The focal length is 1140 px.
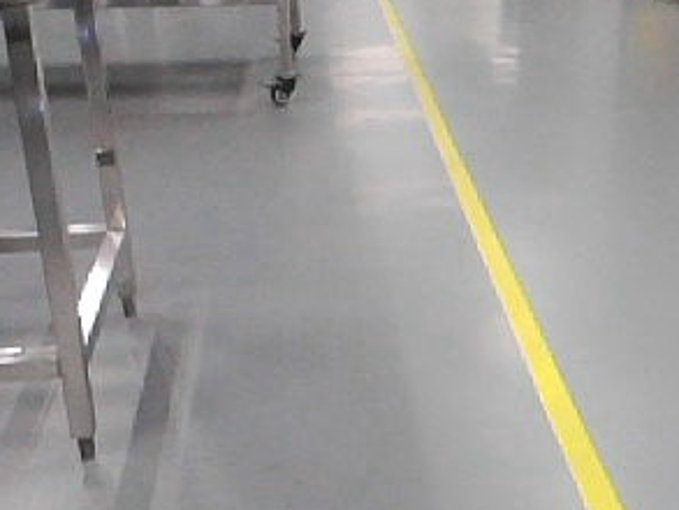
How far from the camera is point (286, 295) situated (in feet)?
8.11

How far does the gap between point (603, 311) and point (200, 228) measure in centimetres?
105.8

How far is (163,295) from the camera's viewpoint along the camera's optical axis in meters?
2.50

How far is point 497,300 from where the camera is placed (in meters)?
2.40

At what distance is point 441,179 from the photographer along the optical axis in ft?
10.36

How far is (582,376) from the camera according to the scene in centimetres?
207.4

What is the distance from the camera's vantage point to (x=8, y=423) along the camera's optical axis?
2.02 meters

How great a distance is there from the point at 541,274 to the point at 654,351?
16.53 inches

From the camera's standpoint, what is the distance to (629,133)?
3.50 metres

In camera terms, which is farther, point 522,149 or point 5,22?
point 522,149

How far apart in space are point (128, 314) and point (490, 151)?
4.491ft

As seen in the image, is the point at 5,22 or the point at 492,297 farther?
the point at 492,297

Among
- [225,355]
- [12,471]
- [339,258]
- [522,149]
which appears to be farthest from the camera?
[522,149]

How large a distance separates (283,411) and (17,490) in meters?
0.46

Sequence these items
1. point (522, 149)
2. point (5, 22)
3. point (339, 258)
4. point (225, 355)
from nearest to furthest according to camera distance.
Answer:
point (5, 22) < point (225, 355) < point (339, 258) < point (522, 149)

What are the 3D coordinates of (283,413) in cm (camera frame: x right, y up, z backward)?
(-9.6, -27.9, -200.5)

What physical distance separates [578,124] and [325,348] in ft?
5.55

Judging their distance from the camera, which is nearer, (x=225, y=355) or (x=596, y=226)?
(x=225, y=355)

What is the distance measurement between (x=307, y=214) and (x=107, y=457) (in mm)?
1165

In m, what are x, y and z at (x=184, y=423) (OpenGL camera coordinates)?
(-0.266, -0.291, -1.987)

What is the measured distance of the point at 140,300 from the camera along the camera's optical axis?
2480 mm

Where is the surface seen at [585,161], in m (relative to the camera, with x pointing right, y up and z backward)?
(0.702, 0.267, -3.247)

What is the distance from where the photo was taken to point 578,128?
11.641 feet
